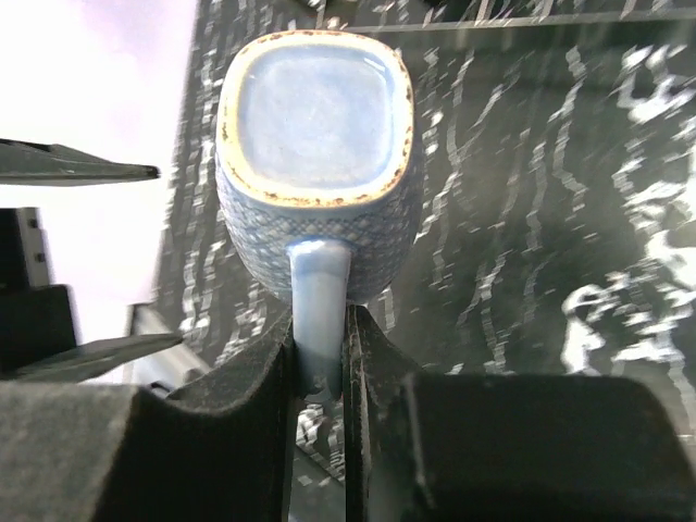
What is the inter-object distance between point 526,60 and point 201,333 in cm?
46.1

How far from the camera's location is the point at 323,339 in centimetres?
10.7

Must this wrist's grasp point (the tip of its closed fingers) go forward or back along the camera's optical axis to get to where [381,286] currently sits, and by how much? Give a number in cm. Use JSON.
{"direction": "back", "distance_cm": 2.4}

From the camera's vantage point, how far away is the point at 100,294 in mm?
649

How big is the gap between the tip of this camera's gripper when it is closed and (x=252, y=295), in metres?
0.33

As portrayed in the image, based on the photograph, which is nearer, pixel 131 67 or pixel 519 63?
pixel 519 63

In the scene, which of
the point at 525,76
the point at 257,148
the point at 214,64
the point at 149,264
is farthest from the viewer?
the point at 149,264

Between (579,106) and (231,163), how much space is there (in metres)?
0.24

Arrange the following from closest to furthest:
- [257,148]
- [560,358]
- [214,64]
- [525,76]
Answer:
[257,148] < [560,358] < [525,76] < [214,64]

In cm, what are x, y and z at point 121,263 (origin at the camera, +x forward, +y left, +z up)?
(65.6, 35.1, 0.2)

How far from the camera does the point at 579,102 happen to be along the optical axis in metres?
0.25

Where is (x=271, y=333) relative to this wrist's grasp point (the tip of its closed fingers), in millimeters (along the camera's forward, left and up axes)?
(-39, 12, -1)

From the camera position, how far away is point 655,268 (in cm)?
21.9

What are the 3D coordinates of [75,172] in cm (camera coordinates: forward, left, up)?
(20.7, 13.4, 4.5)

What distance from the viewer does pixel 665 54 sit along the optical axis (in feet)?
0.72

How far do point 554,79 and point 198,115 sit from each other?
46.3 cm

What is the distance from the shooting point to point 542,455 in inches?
1.21

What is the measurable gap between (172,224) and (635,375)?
0.57 meters

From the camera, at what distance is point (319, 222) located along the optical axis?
0.301 feet

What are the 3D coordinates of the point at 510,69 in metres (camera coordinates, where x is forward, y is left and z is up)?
(0.277, -0.106, 0.128)

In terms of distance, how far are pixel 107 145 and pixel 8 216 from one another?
409 millimetres

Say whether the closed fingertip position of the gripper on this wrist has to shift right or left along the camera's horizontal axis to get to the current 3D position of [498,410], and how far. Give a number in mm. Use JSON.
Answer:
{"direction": "right", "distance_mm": 20}

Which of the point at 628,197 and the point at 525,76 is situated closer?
the point at 628,197

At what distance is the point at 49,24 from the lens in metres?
0.52

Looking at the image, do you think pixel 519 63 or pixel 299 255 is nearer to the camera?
pixel 299 255

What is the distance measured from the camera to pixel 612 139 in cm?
23.5

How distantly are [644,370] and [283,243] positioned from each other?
8.52 inches
